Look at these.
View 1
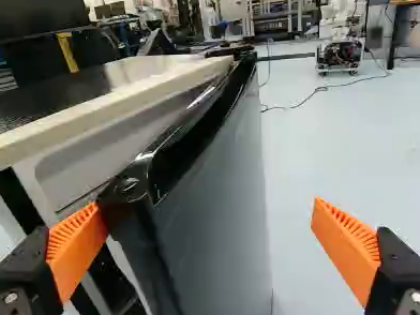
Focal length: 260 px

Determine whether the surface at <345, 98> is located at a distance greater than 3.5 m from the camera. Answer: no
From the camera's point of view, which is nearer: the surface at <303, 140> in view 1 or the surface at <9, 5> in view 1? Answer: surface at <303, 140> in view 1
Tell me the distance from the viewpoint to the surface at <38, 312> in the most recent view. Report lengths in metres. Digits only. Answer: 0.11
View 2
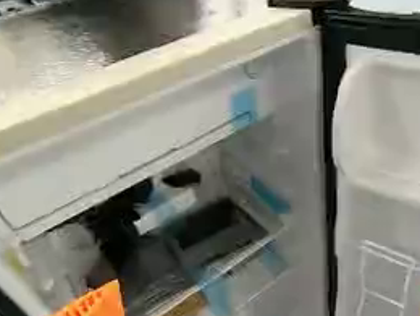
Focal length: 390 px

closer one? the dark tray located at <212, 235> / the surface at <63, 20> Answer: surface at <63, 20>
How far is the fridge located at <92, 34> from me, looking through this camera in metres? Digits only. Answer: 0.49
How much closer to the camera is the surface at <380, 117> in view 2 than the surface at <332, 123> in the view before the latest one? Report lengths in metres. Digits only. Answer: 1.60
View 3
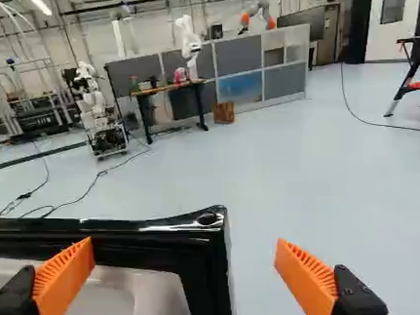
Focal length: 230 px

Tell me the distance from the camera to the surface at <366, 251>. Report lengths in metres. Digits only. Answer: 1.18
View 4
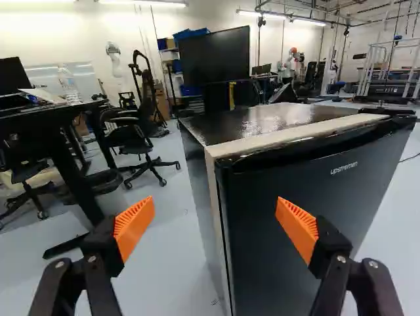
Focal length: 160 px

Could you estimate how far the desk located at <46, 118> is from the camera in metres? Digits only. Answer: 0.56
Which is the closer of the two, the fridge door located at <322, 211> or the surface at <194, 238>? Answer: fridge door located at <322, 211>
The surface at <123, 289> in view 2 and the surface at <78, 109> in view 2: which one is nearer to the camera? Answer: surface at <78, 109> in view 2
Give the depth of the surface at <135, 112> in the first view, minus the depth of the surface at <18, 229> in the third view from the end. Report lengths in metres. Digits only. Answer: -0.10
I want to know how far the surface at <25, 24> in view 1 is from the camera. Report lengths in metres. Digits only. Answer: 2.74
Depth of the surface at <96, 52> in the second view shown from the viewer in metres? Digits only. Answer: 0.44
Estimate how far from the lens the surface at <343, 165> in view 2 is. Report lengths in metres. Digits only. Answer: 0.46
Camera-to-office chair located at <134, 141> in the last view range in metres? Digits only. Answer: 1.40
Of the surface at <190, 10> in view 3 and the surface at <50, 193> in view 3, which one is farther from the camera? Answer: surface at <190, 10> in view 3
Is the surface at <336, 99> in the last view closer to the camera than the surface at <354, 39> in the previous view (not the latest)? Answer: yes
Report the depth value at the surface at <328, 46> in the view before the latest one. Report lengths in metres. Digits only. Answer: 8.73
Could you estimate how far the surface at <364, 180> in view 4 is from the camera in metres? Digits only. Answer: 0.33
